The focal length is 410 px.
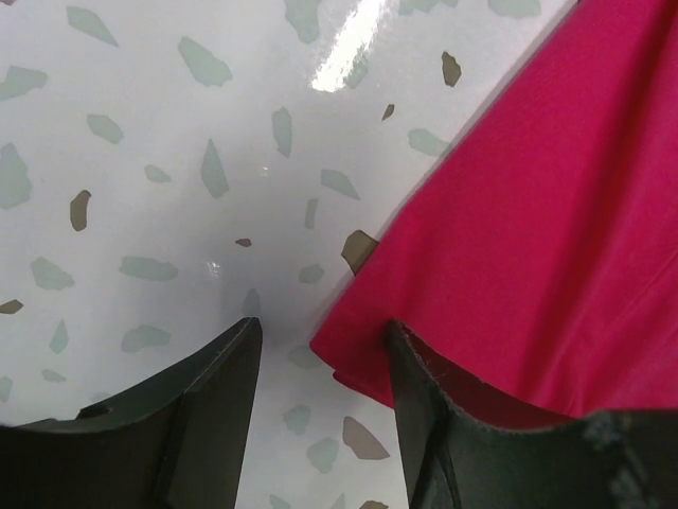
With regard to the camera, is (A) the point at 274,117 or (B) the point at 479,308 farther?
(B) the point at 479,308

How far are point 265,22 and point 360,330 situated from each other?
106mm

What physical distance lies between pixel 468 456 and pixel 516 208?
0.353ft

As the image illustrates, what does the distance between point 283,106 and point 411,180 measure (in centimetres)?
4.8

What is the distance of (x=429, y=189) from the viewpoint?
0.140 metres

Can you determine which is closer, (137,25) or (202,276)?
(137,25)

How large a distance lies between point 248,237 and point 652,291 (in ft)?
0.507

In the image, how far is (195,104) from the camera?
12.8 cm

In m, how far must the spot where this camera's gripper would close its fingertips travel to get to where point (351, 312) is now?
0.011

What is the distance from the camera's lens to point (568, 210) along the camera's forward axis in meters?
0.145

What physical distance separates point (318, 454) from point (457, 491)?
121mm

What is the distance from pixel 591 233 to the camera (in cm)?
14.8

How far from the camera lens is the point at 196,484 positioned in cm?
8.1

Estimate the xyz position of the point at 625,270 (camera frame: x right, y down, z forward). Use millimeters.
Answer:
(106, 5, 155)

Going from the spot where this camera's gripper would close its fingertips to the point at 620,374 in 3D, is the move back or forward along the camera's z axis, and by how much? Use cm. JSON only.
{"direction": "forward", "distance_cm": 2.0}

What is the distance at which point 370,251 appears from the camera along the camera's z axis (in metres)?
0.146

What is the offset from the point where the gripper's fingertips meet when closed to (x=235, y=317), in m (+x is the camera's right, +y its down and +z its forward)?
(-0.032, -0.003, 0.001)

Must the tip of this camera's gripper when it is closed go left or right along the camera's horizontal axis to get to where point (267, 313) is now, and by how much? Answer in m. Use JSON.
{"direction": "left", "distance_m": 0.020}

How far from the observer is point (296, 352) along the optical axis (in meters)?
0.156

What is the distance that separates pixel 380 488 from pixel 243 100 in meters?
0.165

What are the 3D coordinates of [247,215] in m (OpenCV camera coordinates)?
(-0.033, -0.014, 0.139)

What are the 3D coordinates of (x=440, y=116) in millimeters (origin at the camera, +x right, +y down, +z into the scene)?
(31, -46, 135)

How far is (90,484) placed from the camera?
5.2cm

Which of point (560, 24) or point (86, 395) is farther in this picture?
point (86, 395)

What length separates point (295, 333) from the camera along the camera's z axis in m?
0.153
